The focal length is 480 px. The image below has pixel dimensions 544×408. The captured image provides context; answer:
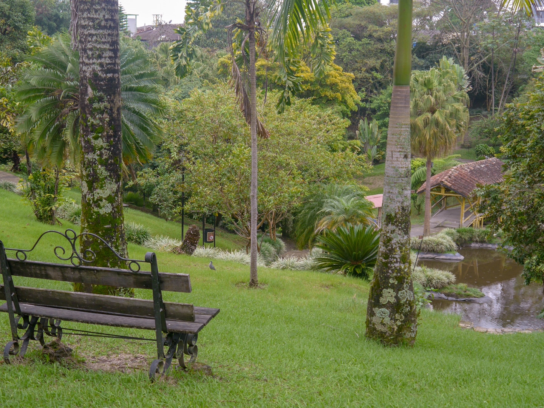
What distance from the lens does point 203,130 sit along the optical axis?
18.8 m

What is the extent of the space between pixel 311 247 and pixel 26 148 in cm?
1045

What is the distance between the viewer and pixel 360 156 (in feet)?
70.3

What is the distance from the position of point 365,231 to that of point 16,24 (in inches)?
724

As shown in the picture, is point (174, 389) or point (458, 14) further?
point (458, 14)

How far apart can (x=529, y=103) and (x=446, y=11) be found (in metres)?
39.2

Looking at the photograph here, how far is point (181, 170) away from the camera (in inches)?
753

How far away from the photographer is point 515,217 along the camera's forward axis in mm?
9405

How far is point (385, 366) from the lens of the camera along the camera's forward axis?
4655 mm

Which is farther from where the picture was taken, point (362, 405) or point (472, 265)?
point (472, 265)

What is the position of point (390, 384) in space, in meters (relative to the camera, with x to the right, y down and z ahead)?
(1.03, 1.57, 4.18)

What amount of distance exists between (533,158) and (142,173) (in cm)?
1577

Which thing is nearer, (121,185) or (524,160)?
(121,185)

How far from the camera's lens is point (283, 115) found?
19.7m

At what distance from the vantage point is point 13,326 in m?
3.99

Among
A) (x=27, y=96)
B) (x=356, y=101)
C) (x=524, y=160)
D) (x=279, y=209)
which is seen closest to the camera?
(x=524, y=160)

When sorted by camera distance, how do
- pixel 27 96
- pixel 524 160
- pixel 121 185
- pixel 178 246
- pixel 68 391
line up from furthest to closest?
pixel 178 246 → pixel 27 96 → pixel 524 160 → pixel 121 185 → pixel 68 391

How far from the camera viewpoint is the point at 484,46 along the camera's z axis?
42684 mm

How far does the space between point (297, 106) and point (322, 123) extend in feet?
6.23

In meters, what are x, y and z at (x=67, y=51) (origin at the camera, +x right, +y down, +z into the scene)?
(-5.16, -3.83, 12.15)

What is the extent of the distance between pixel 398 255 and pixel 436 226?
2311 cm

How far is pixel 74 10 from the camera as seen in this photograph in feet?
22.7

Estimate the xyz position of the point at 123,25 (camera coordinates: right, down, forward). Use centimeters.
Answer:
(-1347, -1615, 4363)
